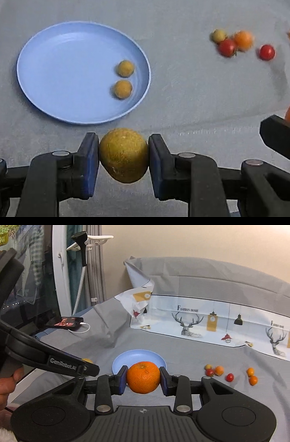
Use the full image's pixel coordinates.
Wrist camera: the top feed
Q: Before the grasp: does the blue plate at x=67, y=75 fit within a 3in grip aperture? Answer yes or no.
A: no
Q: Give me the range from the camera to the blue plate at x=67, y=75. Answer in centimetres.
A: 44.8cm
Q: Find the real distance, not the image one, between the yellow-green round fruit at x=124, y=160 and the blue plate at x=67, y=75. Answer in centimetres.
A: 33.3cm
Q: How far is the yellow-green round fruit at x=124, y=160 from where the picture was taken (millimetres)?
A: 127mm
